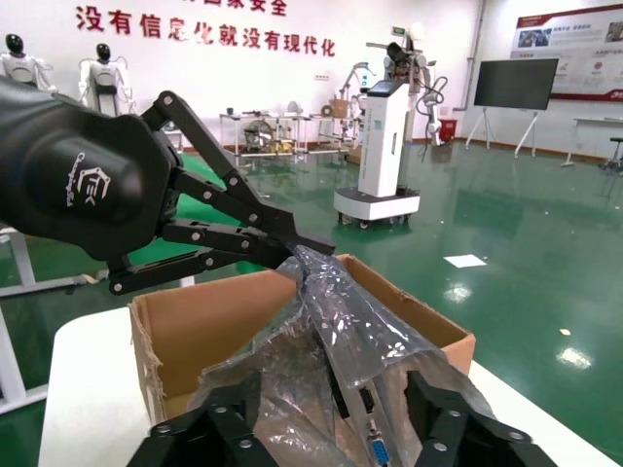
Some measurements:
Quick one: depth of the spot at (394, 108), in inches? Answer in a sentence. From the lens, the spot at (394, 108) is about 117.5 inches away.
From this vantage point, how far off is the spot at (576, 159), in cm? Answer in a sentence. The camera is separated from the spot at (576, 159) by 573.8 centimetres.
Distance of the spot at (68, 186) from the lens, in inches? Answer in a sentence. The camera sees the spot at (68, 186) at a depth of 7.3 inches.
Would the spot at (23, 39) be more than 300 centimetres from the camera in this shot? Yes.
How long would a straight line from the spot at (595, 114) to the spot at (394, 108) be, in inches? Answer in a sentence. distance from the spot at (595, 114) to the spot at (394, 108) is roughly 167.3 inches
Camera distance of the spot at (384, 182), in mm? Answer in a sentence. Relative to the camera, the spot at (384, 182) sits at a depth of 3201 millimetres.
